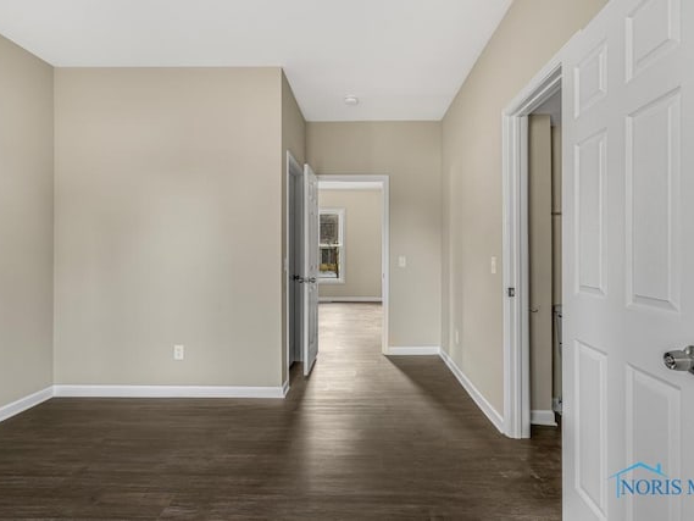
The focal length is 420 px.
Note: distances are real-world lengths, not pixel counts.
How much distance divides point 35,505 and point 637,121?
9.70 ft

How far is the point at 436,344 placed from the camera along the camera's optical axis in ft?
15.9

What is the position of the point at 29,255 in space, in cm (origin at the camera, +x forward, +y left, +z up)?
(327, 245, 4)

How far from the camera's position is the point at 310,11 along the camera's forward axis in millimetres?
2667

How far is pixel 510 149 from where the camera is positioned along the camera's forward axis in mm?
2664

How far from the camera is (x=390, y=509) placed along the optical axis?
1937mm

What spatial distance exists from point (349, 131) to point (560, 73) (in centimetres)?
307

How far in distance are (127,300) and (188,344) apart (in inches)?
24.8

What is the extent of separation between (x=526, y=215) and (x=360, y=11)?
1.68 m

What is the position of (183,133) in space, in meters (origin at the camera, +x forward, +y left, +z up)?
(3.51, 1.37, 1.06)

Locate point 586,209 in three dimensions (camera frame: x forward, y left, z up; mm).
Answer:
(1573, -915, 196)

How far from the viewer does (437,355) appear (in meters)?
4.78

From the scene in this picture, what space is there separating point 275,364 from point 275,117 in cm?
206

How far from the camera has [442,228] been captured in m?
4.77

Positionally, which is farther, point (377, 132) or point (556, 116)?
point (377, 132)

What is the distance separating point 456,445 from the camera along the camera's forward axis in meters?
2.56

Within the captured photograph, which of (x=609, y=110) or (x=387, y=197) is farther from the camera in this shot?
(x=387, y=197)

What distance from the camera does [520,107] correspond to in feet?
8.16

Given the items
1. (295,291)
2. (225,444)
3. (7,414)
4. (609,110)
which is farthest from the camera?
(295,291)

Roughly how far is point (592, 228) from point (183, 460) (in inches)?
95.4

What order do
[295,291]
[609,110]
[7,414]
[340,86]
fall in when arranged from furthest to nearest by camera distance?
[295,291]
[340,86]
[7,414]
[609,110]

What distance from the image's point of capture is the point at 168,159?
3510mm

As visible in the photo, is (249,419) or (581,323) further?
(249,419)
